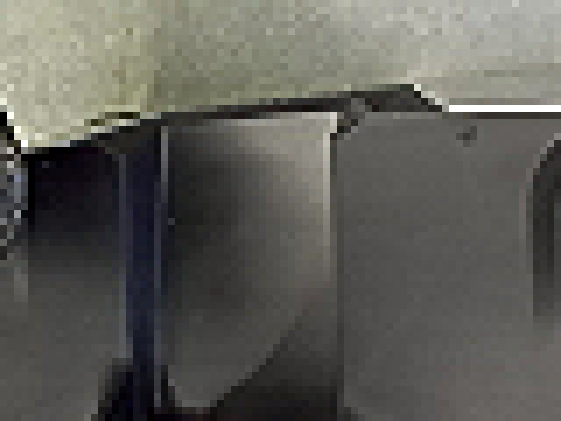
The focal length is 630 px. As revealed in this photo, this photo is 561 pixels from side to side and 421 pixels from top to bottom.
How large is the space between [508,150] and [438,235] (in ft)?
0.21

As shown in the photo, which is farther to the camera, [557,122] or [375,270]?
[375,270]

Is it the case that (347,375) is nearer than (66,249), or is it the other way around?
(347,375)

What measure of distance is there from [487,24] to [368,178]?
0.976 feet

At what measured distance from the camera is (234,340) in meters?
0.52

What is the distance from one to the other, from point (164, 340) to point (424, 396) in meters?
0.25

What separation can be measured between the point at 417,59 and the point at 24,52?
59.8 cm

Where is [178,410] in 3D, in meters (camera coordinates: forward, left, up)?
(0.542, 0.085, -0.169)

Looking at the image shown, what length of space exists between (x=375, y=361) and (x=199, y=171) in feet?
0.73

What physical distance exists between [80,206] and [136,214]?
0.179 ft

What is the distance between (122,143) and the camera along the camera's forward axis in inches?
21.13

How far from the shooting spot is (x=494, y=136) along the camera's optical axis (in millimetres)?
355

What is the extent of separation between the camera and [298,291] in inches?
18.93

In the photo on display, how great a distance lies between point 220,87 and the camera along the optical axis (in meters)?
0.77

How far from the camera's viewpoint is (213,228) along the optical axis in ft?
1.73

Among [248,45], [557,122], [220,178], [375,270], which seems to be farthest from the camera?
[248,45]

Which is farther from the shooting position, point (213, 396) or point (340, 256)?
point (213, 396)

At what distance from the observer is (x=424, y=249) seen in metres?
0.38

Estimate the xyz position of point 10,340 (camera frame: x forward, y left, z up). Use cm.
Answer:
(62.0, 25.9, -12.5)

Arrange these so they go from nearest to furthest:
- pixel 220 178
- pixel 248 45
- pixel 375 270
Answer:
1. pixel 375 270
2. pixel 220 178
3. pixel 248 45

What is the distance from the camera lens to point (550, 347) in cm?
35.2

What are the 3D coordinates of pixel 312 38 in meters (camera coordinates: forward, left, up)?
(0.699, -0.035, 0.192)

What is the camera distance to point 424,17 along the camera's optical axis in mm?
632
